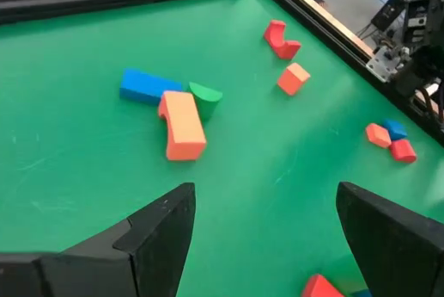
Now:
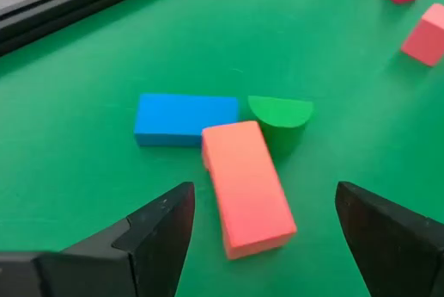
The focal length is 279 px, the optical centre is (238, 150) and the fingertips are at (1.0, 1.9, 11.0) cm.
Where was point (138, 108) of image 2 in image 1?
[123, 75]
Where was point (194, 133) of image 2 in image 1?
[155, 95]
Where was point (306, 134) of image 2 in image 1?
[217, 112]
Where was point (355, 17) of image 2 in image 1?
[257, 59]
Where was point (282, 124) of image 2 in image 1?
[206, 98]
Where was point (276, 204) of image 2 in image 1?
[198, 131]
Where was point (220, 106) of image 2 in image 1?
[171, 84]
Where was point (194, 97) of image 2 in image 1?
[157, 76]
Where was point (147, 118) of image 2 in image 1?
[129, 81]
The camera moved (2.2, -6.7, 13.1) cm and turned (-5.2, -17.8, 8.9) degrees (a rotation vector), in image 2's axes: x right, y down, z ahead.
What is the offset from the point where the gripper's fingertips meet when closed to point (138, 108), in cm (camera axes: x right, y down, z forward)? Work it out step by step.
Same point in image 1: (123, 75)
Lens distortion: small
Corrected for the turn = (123, 75) rotated by (5.2, 17.8, -8.9) degrees = (202, 66)
Parallax in x = 202 − 138 = 64 px
Pixels from centre = 202 − 238 = -36 px
Depth = (focal length × move right − pixels from centre × move ahead) / parallax = (279 × 2.2 − (-36) × 13.1) / 64 = (613.8 − (-471.6)) / 64 = 1085.4 / 64 = 17.0 cm
Right of the camera = (x − centre x) × depth / focal length = (138 − 238) × 17.0 / 279 = -6.1 cm
Down from the camera = (y − centre y) × depth / focal length = (108 − 150) × 17.0 / 279 = -2.6 cm
From the fingertips = (right, down, depth) − fingertips = (-6.1, -2.6, 17.0) − (1.0, 1.9, 11.0) = (-7.1, -4.5, 6.0) cm
Would the fingertips close on that exact spot? no
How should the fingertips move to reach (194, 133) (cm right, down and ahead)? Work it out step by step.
Same point in image 1: (155, 95)
Lens distortion: small
Corrected for the turn = (155, 95) rotated by (5.2, 17.8, -8.9) degrees = (234, 78)
Parallax in y = 78 − 133 = -55 px
Pixels from centre = 78 − 150 = -72 px
Depth = (focal length × move down − pixels from centre × move ahead) / parallax = (279 × (-6.7) − (-72) × 13.1) / (-55) = (-1869.3 − (-943.2)) / (-55) = -926.1 / (-55) = 16.8 cm
Right of the camera = (x − centre x) × depth / focal length = (194 − 238) × 16.8 / 279 = -2.6 cm
Down from the camera = (y − centre y) × depth / focal length = (133 − 150) × 16.8 / 279 = -1.0 cm
From the fingertips = (right, down, depth) − fingertips = (-2.6, -1.0, 16.8) − (1.0, 1.9, 11.0) = (-3.6, -2.9, 5.8) cm
Would the fingertips close on that exact spot? no
